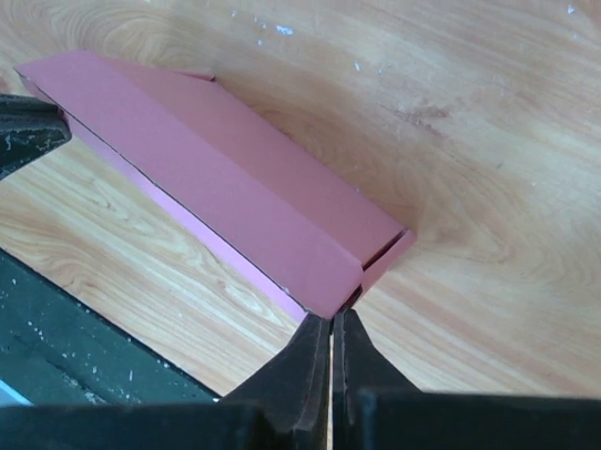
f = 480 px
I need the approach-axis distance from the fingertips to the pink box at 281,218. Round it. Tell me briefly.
Still 1 inch.

